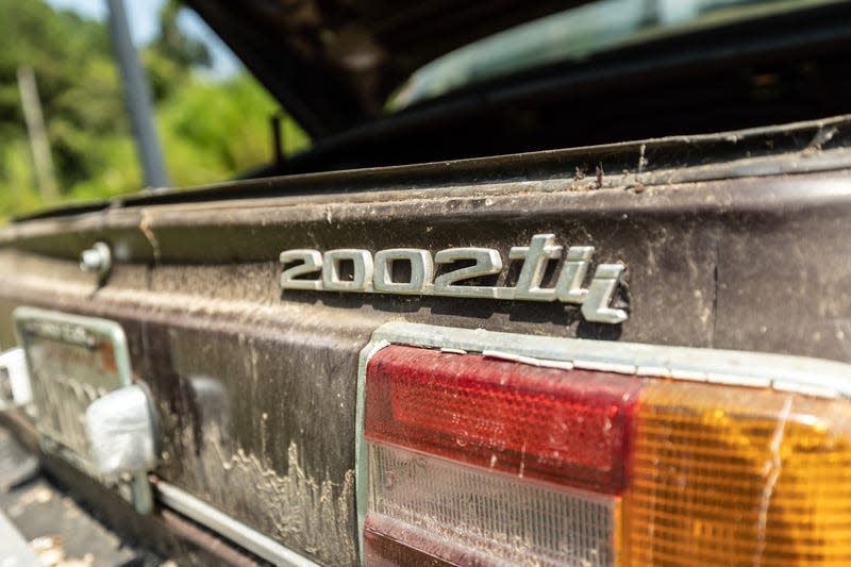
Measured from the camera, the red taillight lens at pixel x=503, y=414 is 0.331 m away.
